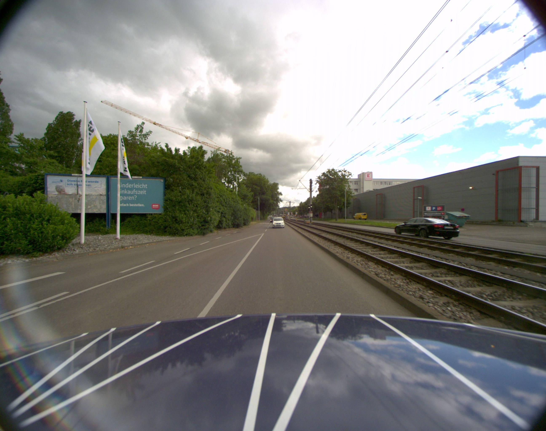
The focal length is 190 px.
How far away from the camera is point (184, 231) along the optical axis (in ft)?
47.9

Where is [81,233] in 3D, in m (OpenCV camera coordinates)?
(-9.43, 0.80, 9.37)

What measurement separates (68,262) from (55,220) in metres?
1.72

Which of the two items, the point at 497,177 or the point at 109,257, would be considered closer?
the point at 109,257

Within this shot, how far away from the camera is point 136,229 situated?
14656 mm

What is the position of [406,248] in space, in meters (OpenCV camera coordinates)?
(6.02, 1.39, 8.72)

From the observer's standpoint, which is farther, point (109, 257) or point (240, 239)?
point (240, 239)

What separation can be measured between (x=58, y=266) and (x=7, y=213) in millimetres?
2300

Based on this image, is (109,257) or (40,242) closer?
(40,242)

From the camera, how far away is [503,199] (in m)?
27.6

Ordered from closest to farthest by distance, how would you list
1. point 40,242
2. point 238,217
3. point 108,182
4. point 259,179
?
point 40,242 < point 108,182 < point 238,217 < point 259,179

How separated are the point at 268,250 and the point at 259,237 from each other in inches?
248

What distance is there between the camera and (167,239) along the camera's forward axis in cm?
1345

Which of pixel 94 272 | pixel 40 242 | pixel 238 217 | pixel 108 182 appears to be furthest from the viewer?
pixel 238 217

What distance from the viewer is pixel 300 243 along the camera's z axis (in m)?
11.3

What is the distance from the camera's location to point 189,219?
14770 mm

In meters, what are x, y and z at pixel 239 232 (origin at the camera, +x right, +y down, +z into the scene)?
(-3.96, 1.70, 22.03)

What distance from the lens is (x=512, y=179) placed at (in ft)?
86.7

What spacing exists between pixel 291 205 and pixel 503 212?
2214 inches

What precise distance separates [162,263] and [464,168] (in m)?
46.2

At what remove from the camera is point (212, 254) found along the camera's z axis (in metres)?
9.15

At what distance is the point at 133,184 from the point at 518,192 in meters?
44.7

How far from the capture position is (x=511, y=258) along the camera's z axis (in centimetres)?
658
